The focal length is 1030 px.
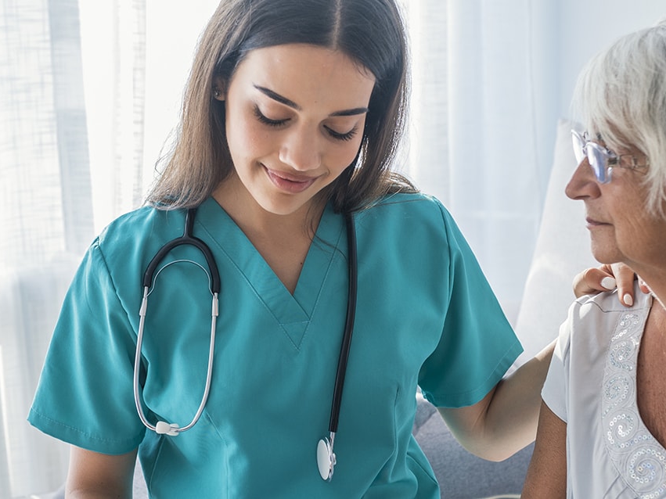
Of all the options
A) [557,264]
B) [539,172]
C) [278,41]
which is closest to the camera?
[278,41]

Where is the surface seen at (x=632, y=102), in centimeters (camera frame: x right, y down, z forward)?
(29, -14, 99)

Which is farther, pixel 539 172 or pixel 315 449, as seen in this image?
pixel 539 172

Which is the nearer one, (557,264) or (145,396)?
(145,396)

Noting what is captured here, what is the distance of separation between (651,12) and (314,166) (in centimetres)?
139

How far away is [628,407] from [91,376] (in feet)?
2.09

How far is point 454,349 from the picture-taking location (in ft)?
4.54

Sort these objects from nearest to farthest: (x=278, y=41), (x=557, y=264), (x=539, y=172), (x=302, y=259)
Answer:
(x=278, y=41)
(x=302, y=259)
(x=557, y=264)
(x=539, y=172)

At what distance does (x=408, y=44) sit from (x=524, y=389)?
0.48 m

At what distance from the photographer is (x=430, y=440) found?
175 centimetres

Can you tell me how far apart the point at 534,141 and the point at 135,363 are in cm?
166

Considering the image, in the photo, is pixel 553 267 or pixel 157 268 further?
pixel 553 267

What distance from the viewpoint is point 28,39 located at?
195cm

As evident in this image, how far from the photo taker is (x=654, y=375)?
1165mm

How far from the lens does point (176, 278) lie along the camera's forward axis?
1236 mm

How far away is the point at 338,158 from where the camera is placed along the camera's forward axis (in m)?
1.13

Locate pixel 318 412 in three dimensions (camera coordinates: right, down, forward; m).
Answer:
(-0.02, 0.19, 1.23)

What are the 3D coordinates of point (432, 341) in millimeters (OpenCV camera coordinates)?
(127, 118, 1319)

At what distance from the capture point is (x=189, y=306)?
1.23 meters

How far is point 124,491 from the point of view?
1.32 meters

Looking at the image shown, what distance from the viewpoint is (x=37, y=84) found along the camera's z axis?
6.46ft

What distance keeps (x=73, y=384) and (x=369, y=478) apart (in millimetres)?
384

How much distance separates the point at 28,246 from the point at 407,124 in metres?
1.03
